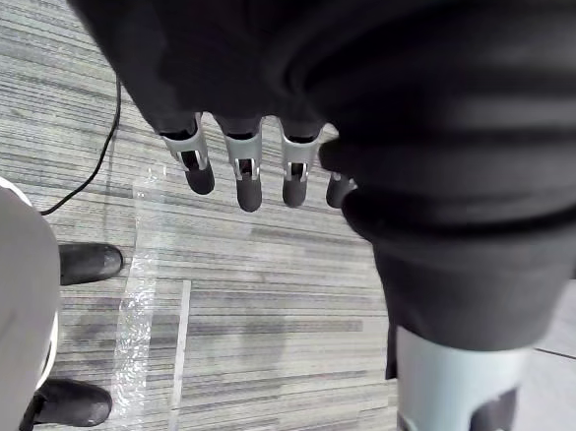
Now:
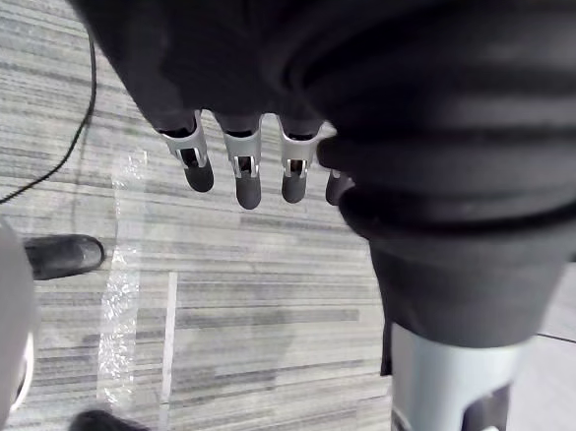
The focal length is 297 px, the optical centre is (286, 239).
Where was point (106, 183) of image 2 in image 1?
[127, 193]
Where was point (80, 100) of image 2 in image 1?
[105, 115]
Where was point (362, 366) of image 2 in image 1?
[365, 377]
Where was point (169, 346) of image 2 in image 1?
[181, 353]
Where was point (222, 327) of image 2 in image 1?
[231, 334]
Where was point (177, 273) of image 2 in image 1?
[191, 281]
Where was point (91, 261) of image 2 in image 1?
[111, 268]
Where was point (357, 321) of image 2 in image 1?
[361, 332]
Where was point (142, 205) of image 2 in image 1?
[160, 215]
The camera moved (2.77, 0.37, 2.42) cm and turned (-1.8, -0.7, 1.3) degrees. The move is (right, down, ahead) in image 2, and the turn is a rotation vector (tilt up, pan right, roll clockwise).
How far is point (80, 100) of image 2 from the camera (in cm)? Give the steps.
In image 1: (105, 115)
Lens distortion: small
Without the rotation = (105, 115) rotated by (1.8, 0.7, -1.3) degrees = (105, 109)
Parallax in x = 105 - 80 = 25 px
Pixels from centre = 105 - 286 = -181 px
Depth = (focal length * move right - pixels from centre * move ahead) / parallax = (297 * 2.77 - (-181) * 2.42) / 25 = (822.69 - (-438.02)) / 25 = 1260.71 / 25 = 50.4 cm
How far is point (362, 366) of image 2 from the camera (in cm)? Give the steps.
In image 1: (365, 377)
Lens distortion: small
Without the rotation = (365, 377) rotated by (1.8, 0.7, -1.3) degrees = (371, 364)
Parallax in x = 371 - 362 = 9 px, too small to triangulate
Depth: about 76.7 cm
